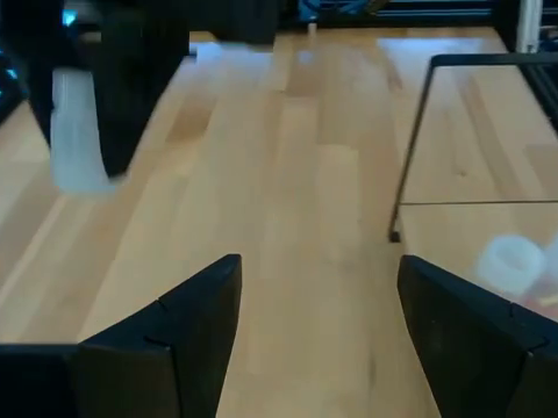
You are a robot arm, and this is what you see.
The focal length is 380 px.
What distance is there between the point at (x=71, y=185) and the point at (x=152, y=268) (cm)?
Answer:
15.3
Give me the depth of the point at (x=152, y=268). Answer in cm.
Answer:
35.4
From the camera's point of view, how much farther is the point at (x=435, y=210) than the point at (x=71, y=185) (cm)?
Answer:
10.2
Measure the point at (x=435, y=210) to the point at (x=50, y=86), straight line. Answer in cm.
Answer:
29.0
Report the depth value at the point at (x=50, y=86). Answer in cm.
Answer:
20.5
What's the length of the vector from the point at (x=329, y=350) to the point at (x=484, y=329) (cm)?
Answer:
24.5
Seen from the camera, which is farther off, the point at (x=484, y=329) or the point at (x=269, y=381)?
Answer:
point at (x=269, y=381)
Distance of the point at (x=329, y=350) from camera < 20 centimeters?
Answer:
No
